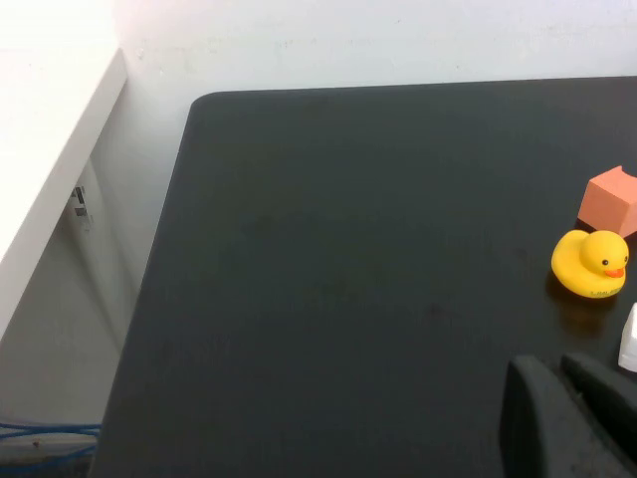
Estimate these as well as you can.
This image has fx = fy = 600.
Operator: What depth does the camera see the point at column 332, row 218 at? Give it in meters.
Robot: Somewhere near 0.499 m.
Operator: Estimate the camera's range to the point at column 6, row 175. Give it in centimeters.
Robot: It's 47.9 cm away.
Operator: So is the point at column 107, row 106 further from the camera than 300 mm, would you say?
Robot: Yep
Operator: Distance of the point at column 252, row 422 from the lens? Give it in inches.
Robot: 13.9 in.
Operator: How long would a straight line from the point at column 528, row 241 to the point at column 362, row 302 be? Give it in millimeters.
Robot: Approximately 145 mm.
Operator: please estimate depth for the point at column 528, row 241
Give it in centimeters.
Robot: Maybe 47.0 cm.
